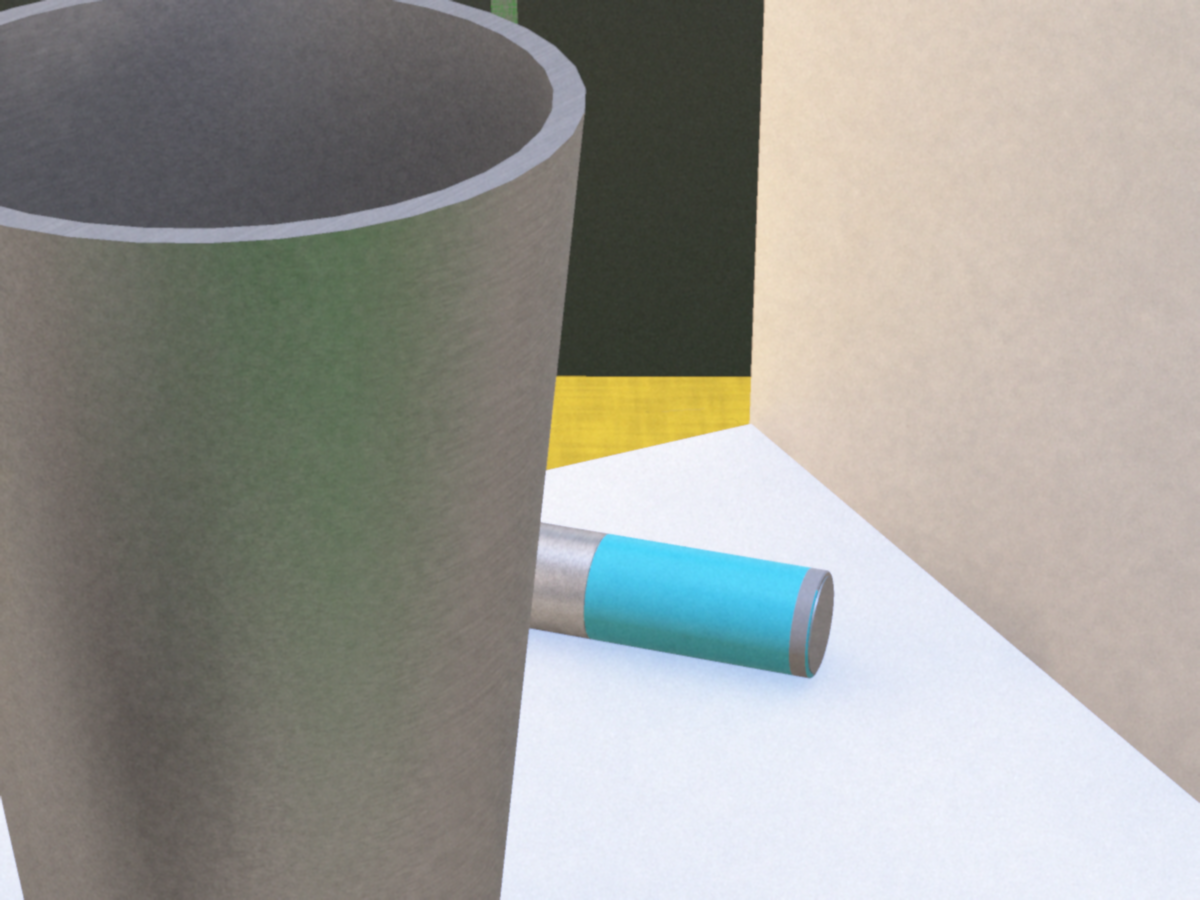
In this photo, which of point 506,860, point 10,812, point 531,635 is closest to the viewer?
point 10,812

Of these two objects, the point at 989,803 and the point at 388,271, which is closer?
the point at 388,271

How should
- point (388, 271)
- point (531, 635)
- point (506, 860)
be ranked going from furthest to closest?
point (531, 635)
point (506, 860)
point (388, 271)

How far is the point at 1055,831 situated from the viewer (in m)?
0.351

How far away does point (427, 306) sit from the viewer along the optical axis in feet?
0.827

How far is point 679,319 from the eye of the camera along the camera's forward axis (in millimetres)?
1734

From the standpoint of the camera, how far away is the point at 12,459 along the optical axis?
258 millimetres

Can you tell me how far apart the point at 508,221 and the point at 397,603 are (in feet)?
0.123

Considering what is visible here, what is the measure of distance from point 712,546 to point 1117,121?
97mm

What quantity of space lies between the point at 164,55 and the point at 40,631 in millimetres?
65

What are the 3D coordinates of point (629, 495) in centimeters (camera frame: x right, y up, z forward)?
(0.4, -0.7, 42.5)

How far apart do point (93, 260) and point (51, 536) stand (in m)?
0.031

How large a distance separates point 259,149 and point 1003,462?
0.122m

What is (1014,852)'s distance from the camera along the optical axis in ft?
1.139

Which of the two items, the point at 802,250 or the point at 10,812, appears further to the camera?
the point at 802,250

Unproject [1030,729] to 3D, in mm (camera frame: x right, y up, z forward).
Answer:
(55, -36, 371)

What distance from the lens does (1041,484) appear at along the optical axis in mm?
374

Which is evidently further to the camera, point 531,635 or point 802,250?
point 802,250

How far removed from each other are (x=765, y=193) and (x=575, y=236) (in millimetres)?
1286

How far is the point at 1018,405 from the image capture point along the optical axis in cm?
37.5

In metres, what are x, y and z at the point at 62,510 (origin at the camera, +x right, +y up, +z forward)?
(-0.048, -0.005, 0.259)

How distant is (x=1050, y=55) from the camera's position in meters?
0.353

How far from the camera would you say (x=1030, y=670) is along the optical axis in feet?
1.257
